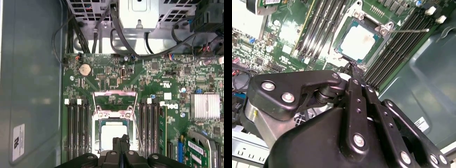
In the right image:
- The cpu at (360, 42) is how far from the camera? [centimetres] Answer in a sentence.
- Relative to the camera, the cpu at (360, 42) sits at a depth of 21.4 cm.
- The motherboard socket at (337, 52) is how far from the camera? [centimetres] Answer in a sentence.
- Relative to the camera, the motherboard socket at (337, 52) sits at a depth of 22.7 cm.
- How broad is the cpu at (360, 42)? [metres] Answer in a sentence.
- The cpu at (360, 42) has a width of 0.044 m.
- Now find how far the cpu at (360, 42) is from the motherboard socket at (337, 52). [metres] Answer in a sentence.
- Measured in 3D, the distance from the motherboard socket at (337, 52) to the cpu at (360, 42) is 0.040 m.
